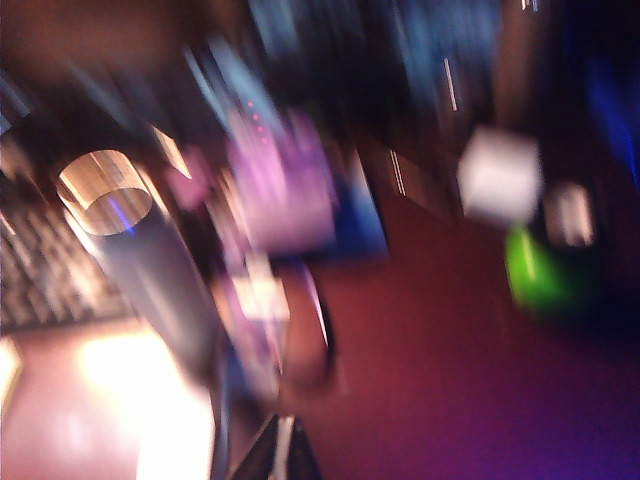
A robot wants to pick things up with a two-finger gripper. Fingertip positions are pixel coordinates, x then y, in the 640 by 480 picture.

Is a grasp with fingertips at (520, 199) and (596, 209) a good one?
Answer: No

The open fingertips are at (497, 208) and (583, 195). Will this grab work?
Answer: No

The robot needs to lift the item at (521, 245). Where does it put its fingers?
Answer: [[509, 238], [607, 243]]

